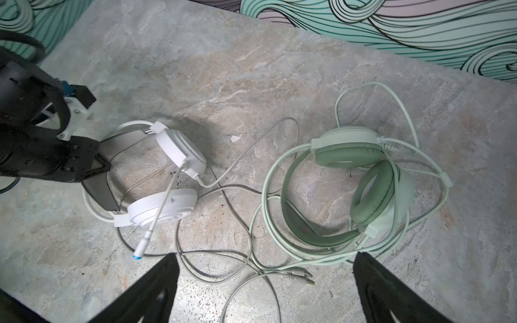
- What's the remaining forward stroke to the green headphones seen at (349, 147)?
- 18 cm
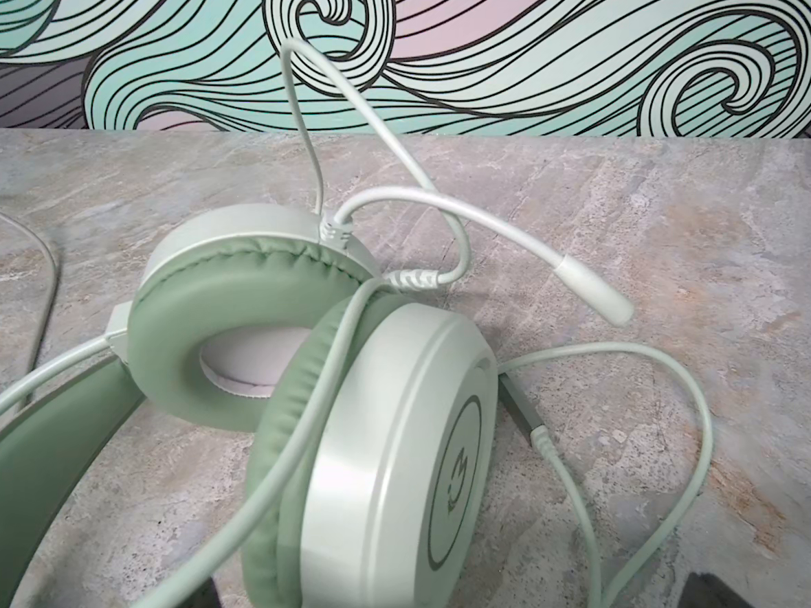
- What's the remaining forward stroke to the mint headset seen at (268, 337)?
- 9 cm
